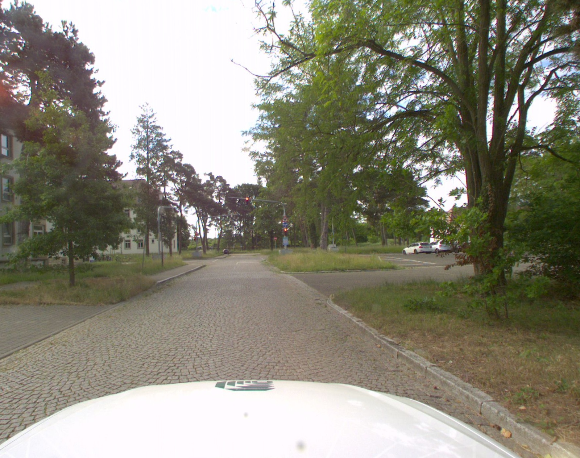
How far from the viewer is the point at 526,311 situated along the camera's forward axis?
7052mm

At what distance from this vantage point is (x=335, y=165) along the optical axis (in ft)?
30.9

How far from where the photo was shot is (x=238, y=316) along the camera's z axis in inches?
298

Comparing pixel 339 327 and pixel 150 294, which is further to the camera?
pixel 150 294

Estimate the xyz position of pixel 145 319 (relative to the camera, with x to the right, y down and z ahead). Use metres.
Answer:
(-3.27, 1.98, 7.38)

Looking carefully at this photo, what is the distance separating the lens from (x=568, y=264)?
8.46m

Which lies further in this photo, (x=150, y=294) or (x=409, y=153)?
(x=150, y=294)

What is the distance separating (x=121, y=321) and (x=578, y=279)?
364 inches

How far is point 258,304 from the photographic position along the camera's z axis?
9.18 meters

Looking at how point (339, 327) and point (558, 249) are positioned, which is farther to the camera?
point (558, 249)

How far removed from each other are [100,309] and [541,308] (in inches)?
403

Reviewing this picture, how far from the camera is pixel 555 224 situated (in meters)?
8.41

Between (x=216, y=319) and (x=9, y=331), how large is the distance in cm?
434

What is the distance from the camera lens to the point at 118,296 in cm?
1062

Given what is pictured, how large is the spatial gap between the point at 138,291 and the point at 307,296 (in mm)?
6082

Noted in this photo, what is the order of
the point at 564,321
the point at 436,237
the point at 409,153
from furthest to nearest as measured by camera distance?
the point at 409,153
the point at 564,321
the point at 436,237

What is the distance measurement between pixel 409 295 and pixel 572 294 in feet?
11.1

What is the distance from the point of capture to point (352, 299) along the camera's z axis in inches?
335

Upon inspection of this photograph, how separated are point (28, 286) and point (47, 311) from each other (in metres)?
5.96

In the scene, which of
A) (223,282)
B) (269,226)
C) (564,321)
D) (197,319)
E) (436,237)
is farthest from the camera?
(269,226)

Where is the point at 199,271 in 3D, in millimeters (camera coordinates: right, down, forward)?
(-6567, 2981, 24272)

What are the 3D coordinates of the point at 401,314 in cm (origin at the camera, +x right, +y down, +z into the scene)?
(199, 156, 679)

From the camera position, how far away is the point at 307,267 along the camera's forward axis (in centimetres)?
2111
